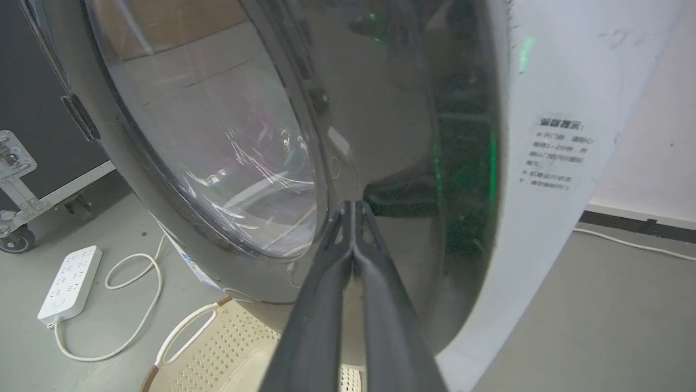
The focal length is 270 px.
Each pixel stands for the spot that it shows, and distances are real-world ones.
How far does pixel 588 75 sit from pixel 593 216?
30.36 inches

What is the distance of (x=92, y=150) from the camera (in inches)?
34.40

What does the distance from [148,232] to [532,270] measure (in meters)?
1.04

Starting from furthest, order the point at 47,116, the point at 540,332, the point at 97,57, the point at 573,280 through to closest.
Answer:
the point at 47,116 → the point at 573,280 → the point at 540,332 → the point at 97,57

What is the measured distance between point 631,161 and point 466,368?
24.43 inches

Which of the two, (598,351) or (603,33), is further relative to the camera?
(598,351)

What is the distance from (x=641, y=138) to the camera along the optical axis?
1.779 ft

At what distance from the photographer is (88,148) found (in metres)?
0.86

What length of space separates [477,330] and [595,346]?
0.40m

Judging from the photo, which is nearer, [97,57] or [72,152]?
[97,57]

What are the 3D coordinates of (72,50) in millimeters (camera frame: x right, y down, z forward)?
(-295, -154, 272)

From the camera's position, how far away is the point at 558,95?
5.50 inches

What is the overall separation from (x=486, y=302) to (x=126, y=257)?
0.97m

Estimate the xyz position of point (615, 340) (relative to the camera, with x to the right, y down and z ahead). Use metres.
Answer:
(0.519, 0.282, 0.477)

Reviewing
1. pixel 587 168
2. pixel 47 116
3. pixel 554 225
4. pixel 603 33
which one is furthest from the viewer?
pixel 47 116

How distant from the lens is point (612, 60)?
4.77 inches

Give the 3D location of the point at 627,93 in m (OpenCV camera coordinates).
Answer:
(0.142, -0.050, 0.125)

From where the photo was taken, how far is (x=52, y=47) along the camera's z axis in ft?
0.88

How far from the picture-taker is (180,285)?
0.69 m

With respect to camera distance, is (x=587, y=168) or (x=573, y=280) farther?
(x=573, y=280)

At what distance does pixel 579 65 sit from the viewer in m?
0.13

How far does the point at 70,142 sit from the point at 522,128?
1190 mm

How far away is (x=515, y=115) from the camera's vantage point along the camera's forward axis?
15.5 centimetres
